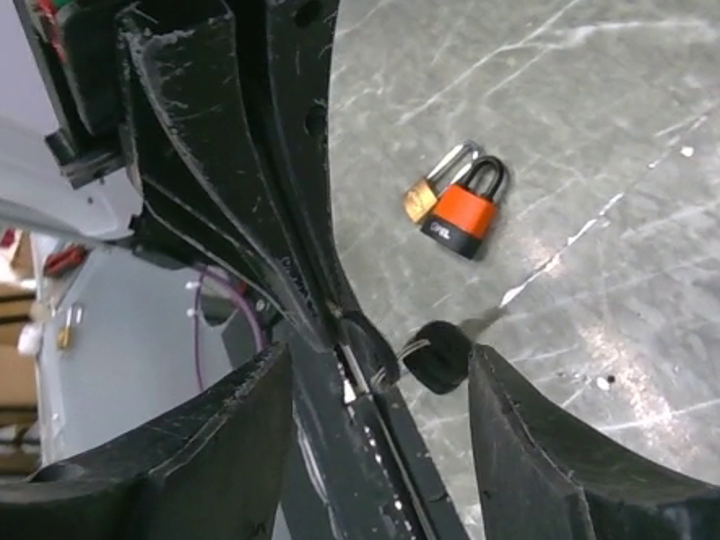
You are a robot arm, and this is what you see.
- How far does pixel column 91, row 18 lie from the point of view of this shot, in inches? Return JSON.
- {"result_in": 5.1}
- Can you tell me which is farther away, pixel column 376, row 220 or pixel column 119, row 456? Return JSON.
- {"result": "pixel column 376, row 220"}
- Compared with pixel column 546, row 389, is pixel column 236, row 361 farther from the camera? Return JSON.
- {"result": true}
- Is pixel column 542, row 88 less than 8 in away from where the picture was taken? Return JSON.
- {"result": false}
- How far from the camera would you say pixel column 62, row 290 is, in inches? Return JSON.
- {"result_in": 40.3}
- Can you measure pixel column 542, row 88 to pixel column 62, row 290, in inches? Return JSON.
- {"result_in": 33.3}
